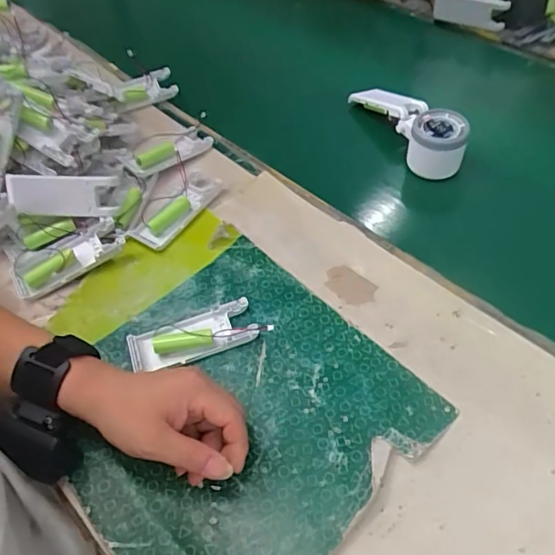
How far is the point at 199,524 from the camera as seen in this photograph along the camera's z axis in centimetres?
34.8

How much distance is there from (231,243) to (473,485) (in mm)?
291

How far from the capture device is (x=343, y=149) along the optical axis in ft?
4.99

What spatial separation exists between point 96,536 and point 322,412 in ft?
0.59

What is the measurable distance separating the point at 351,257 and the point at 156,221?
20.2 centimetres

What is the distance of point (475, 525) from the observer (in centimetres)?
34.0

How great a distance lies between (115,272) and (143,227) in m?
0.06

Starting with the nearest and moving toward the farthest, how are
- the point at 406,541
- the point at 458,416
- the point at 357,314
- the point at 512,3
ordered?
the point at 406,541 < the point at 458,416 < the point at 357,314 < the point at 512,3

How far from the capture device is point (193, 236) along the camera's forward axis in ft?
1.69

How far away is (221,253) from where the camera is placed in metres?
0.50

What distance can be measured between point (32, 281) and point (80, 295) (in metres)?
0.05

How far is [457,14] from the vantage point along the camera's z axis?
77.7 centimetres

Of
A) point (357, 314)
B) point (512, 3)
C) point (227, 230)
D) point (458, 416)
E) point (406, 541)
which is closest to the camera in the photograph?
point (406, 541)

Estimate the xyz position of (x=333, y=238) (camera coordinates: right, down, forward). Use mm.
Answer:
(56, -39, 504)

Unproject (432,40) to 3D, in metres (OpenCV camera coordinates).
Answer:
(0.252, -0.387, 0.835)

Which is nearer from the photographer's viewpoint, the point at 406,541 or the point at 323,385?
the point at 406,541

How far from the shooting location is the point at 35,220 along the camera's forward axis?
0.50m

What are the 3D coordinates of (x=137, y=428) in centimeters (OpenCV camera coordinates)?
(-9.0, 9.7, 33.0)

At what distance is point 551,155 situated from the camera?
31.35 inches

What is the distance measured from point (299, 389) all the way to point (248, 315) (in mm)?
85

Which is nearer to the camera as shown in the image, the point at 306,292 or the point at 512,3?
the point at 306,292

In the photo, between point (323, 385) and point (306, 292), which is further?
point (306, 292)

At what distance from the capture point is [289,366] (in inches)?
16.59
